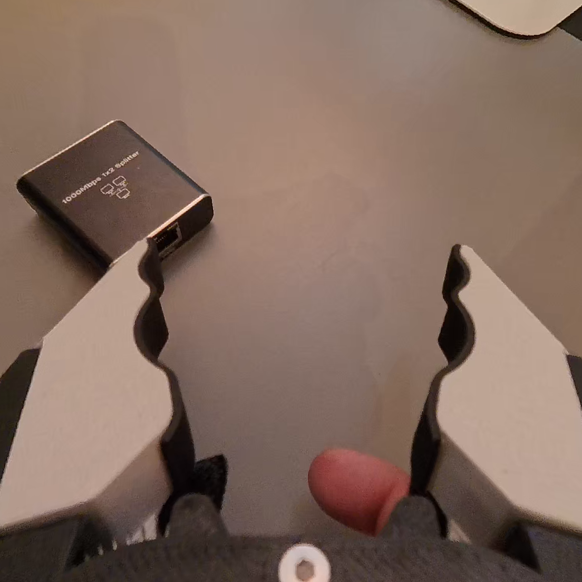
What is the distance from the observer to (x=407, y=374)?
0.175m

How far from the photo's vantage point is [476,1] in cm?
27.9

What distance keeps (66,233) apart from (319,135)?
13.2 centimetres

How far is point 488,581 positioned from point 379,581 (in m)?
0.013

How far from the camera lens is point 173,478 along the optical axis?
0.075 meters

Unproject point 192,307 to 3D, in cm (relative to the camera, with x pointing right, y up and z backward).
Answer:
(-4.0, -0.6, -17.9)

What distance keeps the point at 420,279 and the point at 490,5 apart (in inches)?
8.66

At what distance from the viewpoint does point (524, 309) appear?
0.320ft

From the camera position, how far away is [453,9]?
0.280 m

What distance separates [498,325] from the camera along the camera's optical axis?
0.093m

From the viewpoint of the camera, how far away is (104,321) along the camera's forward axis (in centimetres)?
9.5

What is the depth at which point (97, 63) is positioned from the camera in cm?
23.0

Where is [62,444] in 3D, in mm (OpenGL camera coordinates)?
(-36, -24, -70)

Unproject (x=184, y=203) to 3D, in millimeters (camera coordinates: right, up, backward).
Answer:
(-43, 36, -174)

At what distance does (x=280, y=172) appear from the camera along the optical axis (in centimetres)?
21.2
